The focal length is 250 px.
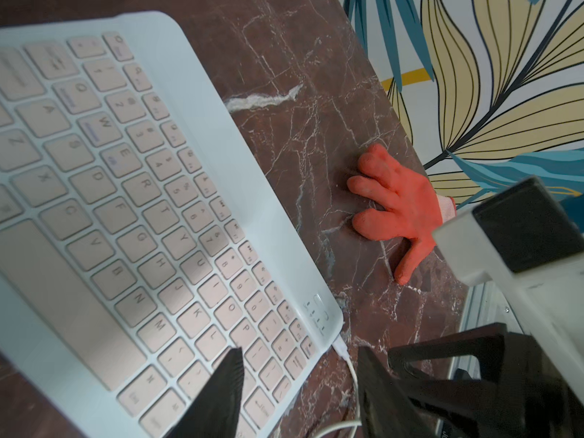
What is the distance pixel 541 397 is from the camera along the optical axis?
0.327 ft

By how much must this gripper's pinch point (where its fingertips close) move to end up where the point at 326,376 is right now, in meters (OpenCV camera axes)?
(0.025, 0.070, 0.104)

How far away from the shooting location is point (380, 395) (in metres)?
0.069

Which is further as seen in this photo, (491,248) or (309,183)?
(309,183)

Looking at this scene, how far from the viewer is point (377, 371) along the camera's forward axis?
0.077 m

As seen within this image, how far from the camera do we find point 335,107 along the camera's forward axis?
9.75 inches

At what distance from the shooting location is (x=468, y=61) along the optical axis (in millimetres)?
290

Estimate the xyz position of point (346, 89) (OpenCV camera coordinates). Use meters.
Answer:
(0.059, -0.130, 0.261)

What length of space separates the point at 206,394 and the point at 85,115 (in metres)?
0.142

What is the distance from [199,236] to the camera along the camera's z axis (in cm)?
15.3

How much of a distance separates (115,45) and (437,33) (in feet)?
1.096

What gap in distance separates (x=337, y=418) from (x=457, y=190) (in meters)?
0.371

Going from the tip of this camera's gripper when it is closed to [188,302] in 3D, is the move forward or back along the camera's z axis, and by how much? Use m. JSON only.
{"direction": "forward", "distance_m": 0.049}

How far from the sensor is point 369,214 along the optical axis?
0.231 metres

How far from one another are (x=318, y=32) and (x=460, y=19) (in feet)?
0.555

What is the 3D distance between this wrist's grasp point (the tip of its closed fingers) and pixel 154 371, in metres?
0.087

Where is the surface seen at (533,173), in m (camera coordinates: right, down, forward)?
(0.331, -0.058, 0.325)

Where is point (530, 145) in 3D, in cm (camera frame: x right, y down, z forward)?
(30.9, -8.9, 30.7)

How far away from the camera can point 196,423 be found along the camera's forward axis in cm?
6.1

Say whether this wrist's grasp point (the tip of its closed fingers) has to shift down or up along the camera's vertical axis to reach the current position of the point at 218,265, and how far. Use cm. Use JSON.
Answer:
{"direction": "up", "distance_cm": 2.3}

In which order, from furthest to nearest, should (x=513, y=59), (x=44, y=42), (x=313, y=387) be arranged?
(x=513, y=59), (x=313, y=387), (x=44, y=42)

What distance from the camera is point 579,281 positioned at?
90mm

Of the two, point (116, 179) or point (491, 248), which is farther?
point (116, 179)

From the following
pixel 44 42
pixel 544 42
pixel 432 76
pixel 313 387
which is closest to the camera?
pixel 44 42

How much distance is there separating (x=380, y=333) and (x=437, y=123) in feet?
0.958

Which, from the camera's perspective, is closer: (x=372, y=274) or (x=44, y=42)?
(x=44, y=42)

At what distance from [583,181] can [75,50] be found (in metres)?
0.515
